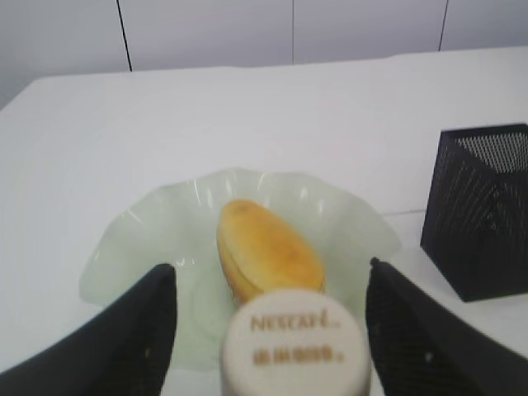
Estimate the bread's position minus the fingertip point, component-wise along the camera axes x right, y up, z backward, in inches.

(-0.1, -0.6, -5.9)

